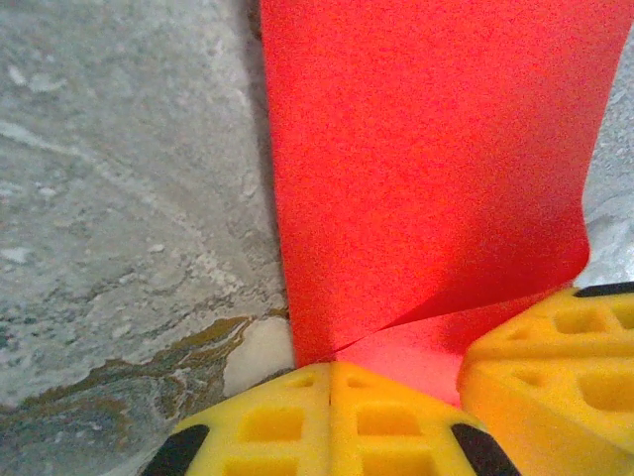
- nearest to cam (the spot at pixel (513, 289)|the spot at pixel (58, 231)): the spot at pixel (58, 231)
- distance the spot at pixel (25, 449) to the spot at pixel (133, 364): 21 mm
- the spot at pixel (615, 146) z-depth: 116 mm
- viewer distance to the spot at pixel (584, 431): 67 mm
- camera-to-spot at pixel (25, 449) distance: 63 mm
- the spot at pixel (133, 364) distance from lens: 66 mm
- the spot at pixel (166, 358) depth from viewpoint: 69 mm
